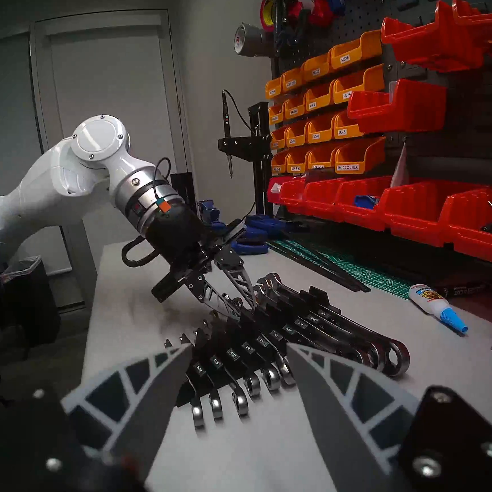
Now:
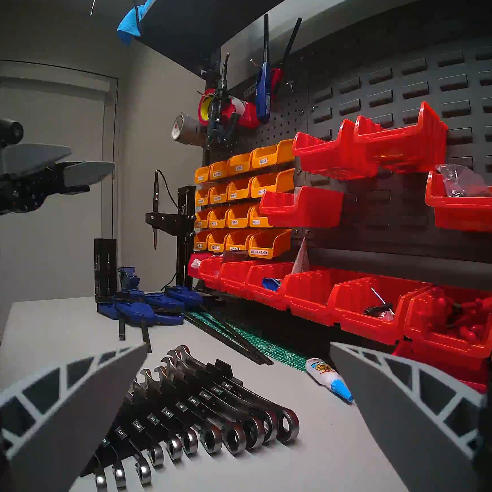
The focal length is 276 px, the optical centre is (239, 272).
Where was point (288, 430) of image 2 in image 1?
[397, 364]
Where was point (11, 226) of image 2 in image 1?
hidden
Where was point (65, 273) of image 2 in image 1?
hidden
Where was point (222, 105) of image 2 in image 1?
[287, 4]
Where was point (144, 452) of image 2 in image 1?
[240, 381]
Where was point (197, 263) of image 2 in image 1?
[277, 187]
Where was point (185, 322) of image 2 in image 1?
[269, 250]
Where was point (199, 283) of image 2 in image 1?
[280, 210]
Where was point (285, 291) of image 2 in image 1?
[383, 209]
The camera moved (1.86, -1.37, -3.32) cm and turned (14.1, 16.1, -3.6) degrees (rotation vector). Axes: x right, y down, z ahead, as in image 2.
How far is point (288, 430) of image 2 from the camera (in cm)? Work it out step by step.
In image 1: (397, 364)
Lens distortion: too large to triangulate
Depth by eye: about 28.1 cm
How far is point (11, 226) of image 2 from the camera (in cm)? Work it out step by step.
In image 1: hidden, so can't triangulate
Depth by eye: about 184.5 cm
